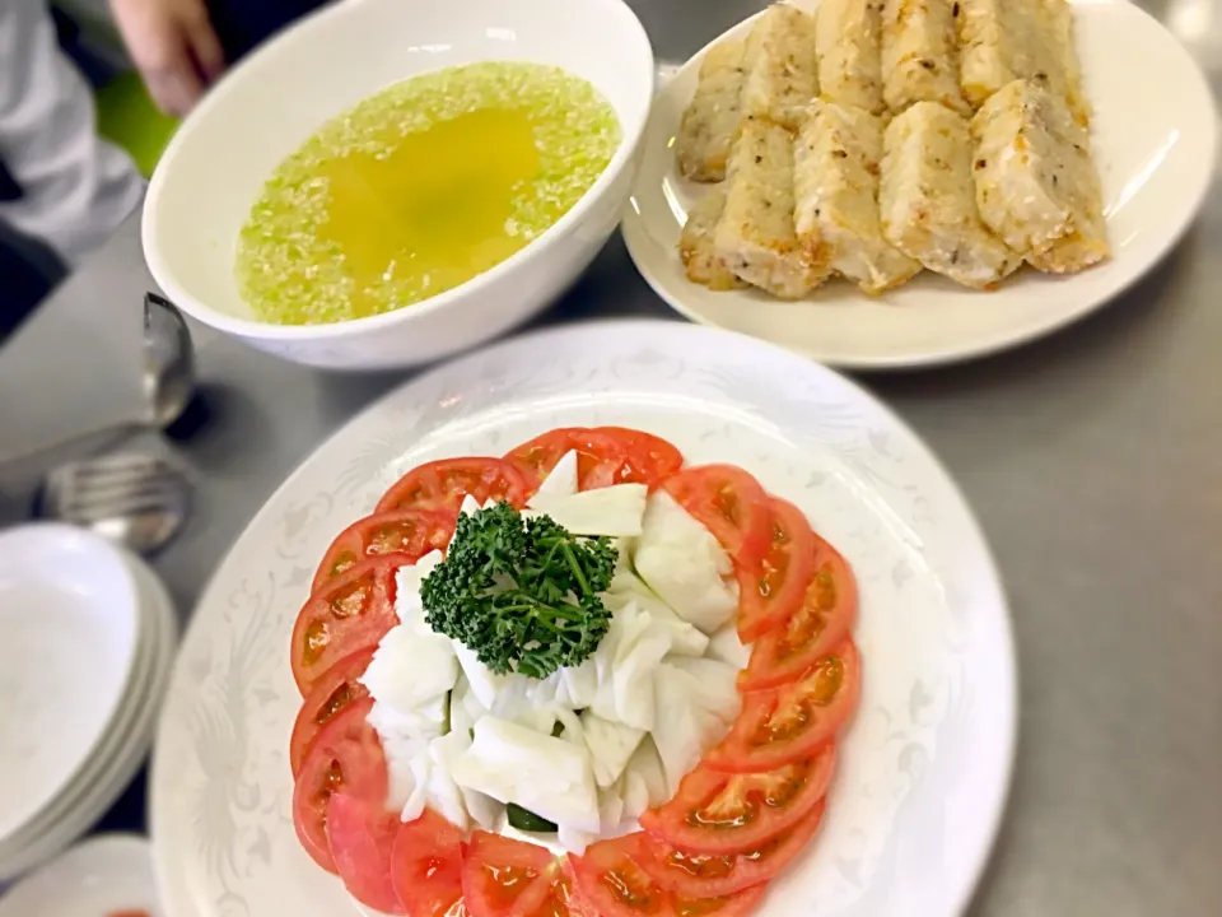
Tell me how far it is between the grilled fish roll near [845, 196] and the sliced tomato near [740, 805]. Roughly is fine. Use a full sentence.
The sliced tomato near [740, 805] lies at a distance from the grilled fish roll near [845, 196] of about 239 mm.
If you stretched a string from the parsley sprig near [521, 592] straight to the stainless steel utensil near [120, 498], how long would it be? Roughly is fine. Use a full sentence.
The distance separating the parsley sprig near [521, 592] and the stainless steel utensil near [120, 498] is roughly 203 mm.
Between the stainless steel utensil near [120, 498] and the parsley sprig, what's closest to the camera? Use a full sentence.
Of the parsley sprig and the stainless steel utensil near [120, 498], the one nearer the lens is the parsley sprig.
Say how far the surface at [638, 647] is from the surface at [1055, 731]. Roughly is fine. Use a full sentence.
A string stretched from the surface at [638, 647] to the surface at [1055, 731] would measure 137 mm.
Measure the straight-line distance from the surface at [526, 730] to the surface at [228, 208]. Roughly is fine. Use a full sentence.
From the surface at [526, 730] to the surface at [228, 208] it is 288 mm.
